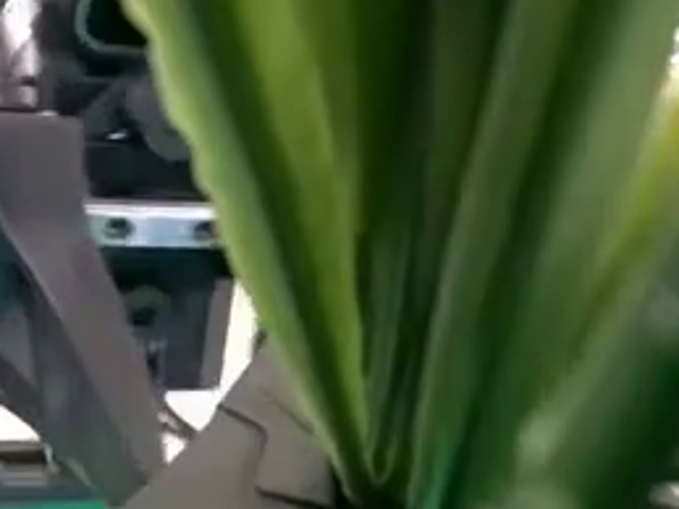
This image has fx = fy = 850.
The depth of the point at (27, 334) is 16 cm.
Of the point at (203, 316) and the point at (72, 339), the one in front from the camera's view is the point at (72, 339).
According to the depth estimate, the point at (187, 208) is 20 cm from the camera.
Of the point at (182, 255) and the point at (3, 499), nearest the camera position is the point at (182, 255).
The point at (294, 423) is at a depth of 7 cm.
